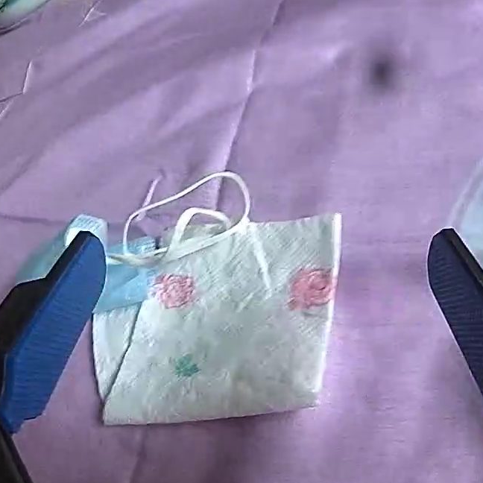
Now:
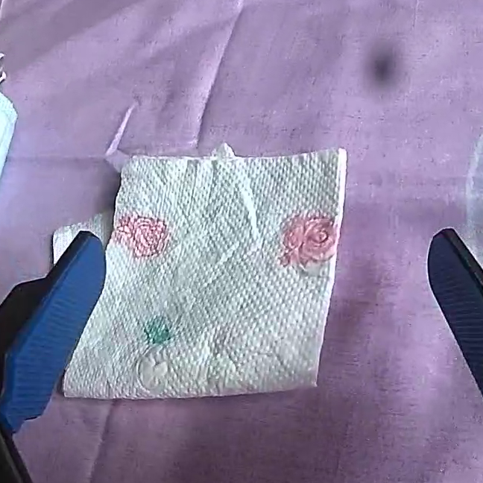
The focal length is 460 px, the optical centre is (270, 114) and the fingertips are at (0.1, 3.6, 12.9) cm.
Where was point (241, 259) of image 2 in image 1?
[256, 306]
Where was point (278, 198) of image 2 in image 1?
[286, 255]
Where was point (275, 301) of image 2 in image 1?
[284, 338]
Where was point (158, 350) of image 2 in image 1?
[187, 382]
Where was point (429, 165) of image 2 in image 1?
[412, 225]
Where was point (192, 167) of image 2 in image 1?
[213, 232]
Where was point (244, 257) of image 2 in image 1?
[258, 304]
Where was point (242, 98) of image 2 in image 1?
[254, 172]
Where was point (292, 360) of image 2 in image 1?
[299, 385]
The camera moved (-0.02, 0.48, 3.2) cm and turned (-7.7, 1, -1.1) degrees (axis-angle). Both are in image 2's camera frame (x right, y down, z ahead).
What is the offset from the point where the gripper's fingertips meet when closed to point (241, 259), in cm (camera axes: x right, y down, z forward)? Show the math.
Same point in image 1: (256, 306)
Lens distortion: too large to triangulate
Depth by eye: about 13.6 cm
Right of the camera: about -0.9 cm
Down from the camera: about 4.5 cm
From the fingertips = (right, down, depth) - fingertips = (-0.9, 4.5, 13.6) - (0.1, 3.6, 12.9) = (-1.0, 0.9, 0.7) cm
Is that point where the fingertips would close? yes
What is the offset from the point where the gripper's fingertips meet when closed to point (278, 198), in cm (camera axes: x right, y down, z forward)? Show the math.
Same point in image 1: (286, 255)
Lens distortion: small
With the camera's turn undone = (286, 255) rotated by (7.7, -1, 1.1) degrees = (276, 190)
Parallax in y = 190 - 198 = -8 px, too small to triangulate
Depth by eye: about 14.4 cm
Right of the camera = (x - centre x) * depth / focal length = (278 - 270) * 14.4 / 460 = 0.3 cm
Down from the camera = (y - centre y) * depth / focal length = (198 - 114) * 14.4 / 460 = 2.6 cm
From the fingertips = (right, down, depth) - fingertips = (0.3, 2.6, 14.4) - (0.1, 3.6, 12.9) = (0.2, -1.0, 1.5) cm
Is that point where the fingertips would close? no
